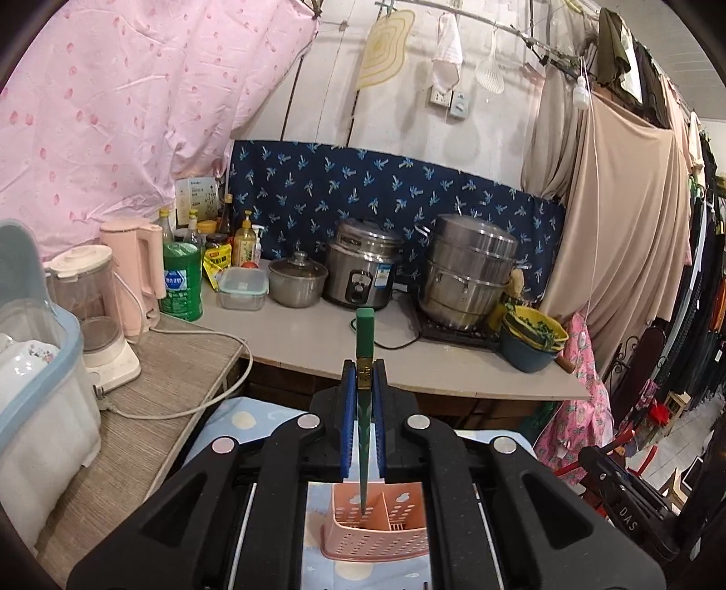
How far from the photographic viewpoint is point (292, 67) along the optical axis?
89.2 centimetres

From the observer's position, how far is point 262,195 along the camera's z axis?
104.5cm

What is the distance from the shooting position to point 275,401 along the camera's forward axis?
776 millimetres

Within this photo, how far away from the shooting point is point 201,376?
1.441ft

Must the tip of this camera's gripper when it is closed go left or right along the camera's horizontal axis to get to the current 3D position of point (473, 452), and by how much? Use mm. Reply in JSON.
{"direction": "right", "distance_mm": 32}

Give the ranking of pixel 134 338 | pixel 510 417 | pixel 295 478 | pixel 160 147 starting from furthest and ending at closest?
pixel 510 417 → pixel 160 147 → pixel 134 338 → pixel 295 478

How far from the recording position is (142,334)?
0.479 m

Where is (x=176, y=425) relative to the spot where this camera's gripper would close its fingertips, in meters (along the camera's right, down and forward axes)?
(-0.290, 0.168, 0.195)

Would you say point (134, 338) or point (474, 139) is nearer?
point (134, 338)

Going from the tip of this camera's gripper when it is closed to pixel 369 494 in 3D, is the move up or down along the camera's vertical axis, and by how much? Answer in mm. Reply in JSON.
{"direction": "down", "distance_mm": 194}

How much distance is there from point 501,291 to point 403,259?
17.47 inches

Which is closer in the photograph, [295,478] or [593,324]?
[295,478]

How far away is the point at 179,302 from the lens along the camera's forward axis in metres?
0.577

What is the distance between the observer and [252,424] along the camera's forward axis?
44.9cm

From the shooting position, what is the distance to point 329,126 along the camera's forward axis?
3.315ft

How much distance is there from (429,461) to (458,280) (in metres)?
0.737

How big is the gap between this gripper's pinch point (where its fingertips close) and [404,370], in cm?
55.8

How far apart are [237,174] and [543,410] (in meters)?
1.530

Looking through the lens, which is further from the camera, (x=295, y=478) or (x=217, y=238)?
(x=217, y=238)

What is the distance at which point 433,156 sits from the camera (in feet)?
3.468

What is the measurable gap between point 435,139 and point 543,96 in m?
0.616

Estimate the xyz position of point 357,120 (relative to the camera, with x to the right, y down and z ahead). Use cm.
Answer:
(-2.6, -72.1, 100.2)

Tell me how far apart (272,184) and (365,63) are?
1.988 feet

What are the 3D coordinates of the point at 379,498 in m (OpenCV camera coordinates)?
(0.018, 0.240, 0.264)

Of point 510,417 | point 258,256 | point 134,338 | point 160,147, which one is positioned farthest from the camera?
point 258,256

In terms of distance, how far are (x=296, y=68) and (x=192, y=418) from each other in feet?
4.278

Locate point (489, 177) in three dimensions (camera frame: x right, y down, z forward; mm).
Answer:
(563, -522, 1083)
